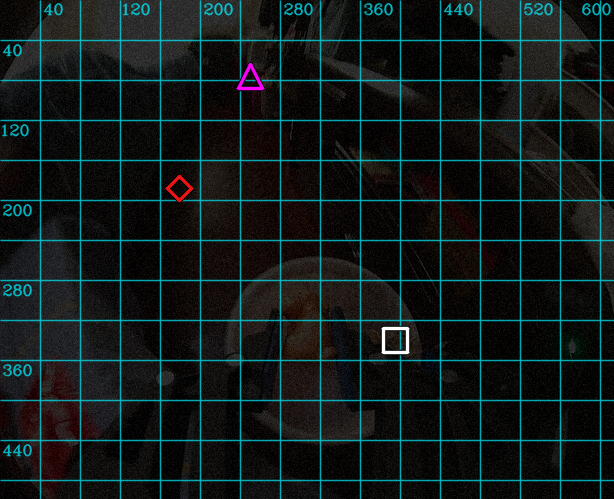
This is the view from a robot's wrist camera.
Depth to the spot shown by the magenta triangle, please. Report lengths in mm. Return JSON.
{"estimate_mm": 1794}
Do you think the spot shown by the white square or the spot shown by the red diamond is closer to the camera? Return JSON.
{"estimate": "spot shown by the white square"}
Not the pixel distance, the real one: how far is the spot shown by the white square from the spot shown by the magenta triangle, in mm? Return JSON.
{"estimate_mm": 2532}
